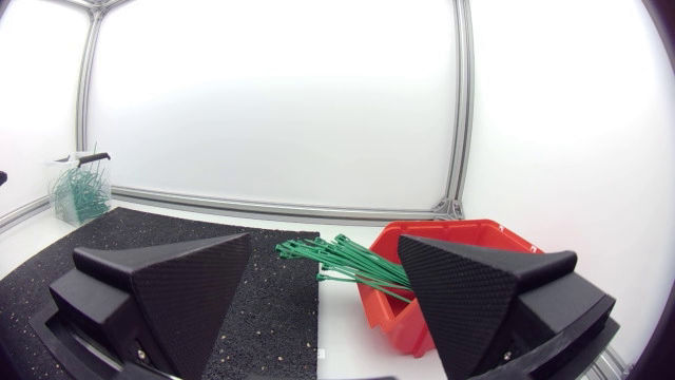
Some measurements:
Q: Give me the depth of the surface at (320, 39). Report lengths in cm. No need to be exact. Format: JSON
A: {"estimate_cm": 55}
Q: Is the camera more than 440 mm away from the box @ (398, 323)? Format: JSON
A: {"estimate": false}
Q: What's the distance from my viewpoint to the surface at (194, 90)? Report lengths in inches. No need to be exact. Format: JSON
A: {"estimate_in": 22}
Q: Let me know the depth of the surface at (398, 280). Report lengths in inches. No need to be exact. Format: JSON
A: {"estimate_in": 11}
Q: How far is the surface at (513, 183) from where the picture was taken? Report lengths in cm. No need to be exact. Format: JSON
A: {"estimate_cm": 39}
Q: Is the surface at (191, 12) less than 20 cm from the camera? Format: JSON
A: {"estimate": false}
